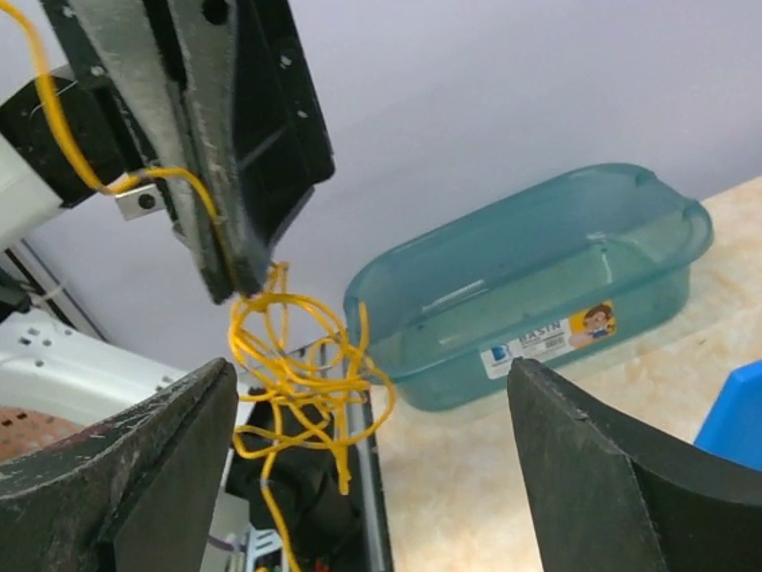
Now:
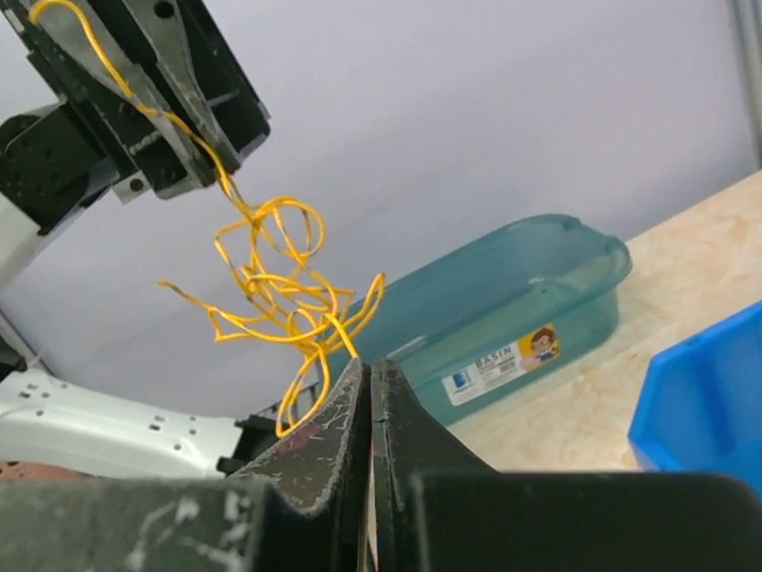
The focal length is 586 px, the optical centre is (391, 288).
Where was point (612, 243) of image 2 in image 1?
[693, 207]
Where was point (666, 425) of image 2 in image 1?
[738, 442]
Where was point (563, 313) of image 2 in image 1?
[626, 290]
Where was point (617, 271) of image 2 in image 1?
[695, 244]
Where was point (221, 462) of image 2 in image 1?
hidden
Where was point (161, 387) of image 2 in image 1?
[186, 323]
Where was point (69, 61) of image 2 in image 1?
moved
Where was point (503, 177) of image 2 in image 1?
[571, 116]
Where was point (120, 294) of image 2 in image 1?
[144, 226]
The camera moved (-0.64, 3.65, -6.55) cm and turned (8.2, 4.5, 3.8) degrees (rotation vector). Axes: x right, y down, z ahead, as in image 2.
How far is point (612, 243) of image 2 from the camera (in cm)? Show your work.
Same point in image 1: (693, 207)
Lens distortion: small
Without the rotation = (693, 207) rotated by (-8.2, -4.5, -3.8) degrees = (631, 275)
Shift in y = 275 - 243 = 32 px
Pixels from centre = 275 - 288 = -13 px
Depth = (focal length * move down - pixels from centre * move ahead) / shift = (586 * 3.65 - (-13) * (-6.55)) / 32 = (2138.9 - 85.15) / 32 = 2053.75 / 32 = 64.2 cm
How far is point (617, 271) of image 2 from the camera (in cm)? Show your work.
Same point in image 1: (695, 244)
Lens distortion: small
Without the rotation = (695, 244) rotated by (-8.2, -4.5, -3.8) degrees = (637, 310)
Shift in y = 310 - 271 = 39 px
Pixels from centre = 310 - 288 = 22 px
Depth = (focal length * move down - pixels from centre * move ahead) / shift = (586 * 3.65 - 22 * (-6.55)) / 39 = (2138.9 - (-144.1)) / 39 = 2283 / 39 = 58.5 cm
